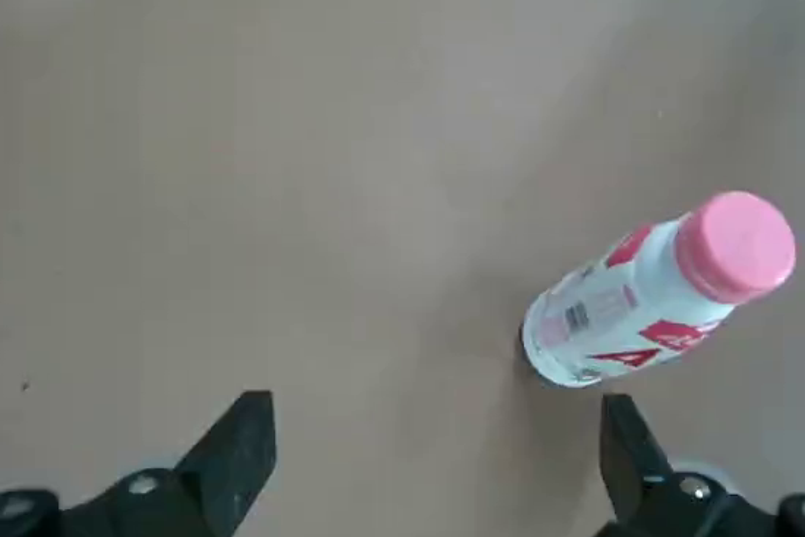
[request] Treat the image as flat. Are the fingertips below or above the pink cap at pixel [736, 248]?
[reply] Below.
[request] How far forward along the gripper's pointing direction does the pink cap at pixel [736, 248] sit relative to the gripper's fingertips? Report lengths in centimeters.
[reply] 5.9 cm.
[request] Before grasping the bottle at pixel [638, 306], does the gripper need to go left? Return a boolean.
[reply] False
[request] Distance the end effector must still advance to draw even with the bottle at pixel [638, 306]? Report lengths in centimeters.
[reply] 9.3 cm.
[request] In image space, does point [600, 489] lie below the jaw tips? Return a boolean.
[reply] True.
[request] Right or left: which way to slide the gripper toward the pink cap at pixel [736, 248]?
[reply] Right.
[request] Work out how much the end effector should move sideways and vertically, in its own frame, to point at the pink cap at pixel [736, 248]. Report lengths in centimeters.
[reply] Right 10.5 cm; up 3.3 cm.
